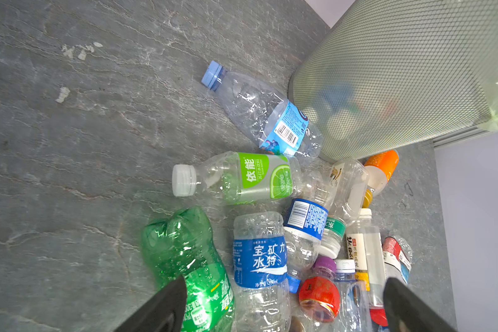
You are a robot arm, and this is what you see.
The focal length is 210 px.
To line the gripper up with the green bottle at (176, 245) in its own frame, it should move 88 millimeters left and 48 millimeters down.
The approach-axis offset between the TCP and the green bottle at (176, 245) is 77 millimeters.
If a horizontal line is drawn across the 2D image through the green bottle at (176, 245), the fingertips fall below it.
